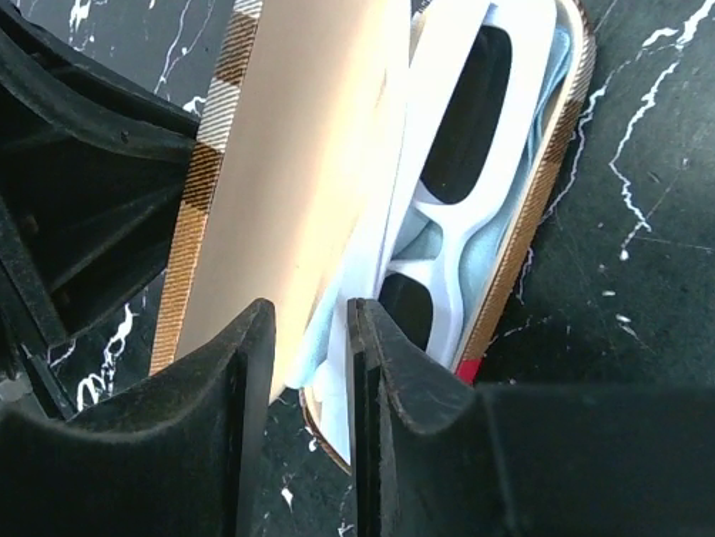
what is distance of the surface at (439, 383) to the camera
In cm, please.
Maybe 8.7 cm.
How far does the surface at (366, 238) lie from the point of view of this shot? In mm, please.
168 mm, roughly.
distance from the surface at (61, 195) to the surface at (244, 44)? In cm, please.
About 5.7 cm.
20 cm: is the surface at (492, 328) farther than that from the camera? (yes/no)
No.
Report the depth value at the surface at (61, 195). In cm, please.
13.1 cm from the camera.
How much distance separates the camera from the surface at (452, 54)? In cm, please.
It's 14.6 cm away.
